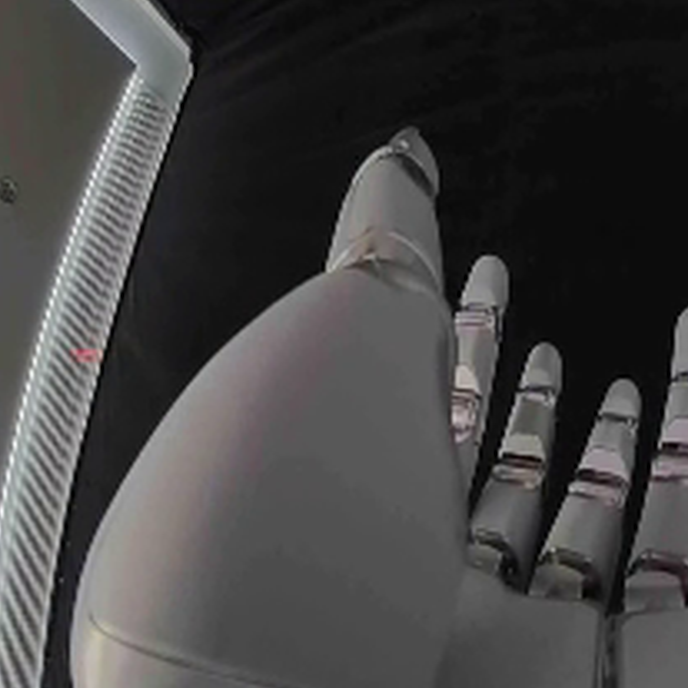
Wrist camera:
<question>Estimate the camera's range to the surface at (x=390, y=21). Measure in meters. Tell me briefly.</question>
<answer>Somewhere near 1.04 m.</answer>
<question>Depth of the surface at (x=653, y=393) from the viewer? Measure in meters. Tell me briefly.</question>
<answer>Estimated at 0.54 m.</answer>
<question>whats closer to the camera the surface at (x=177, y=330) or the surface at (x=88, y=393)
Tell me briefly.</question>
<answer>That's the surface at (x=177, y=330).</answer>
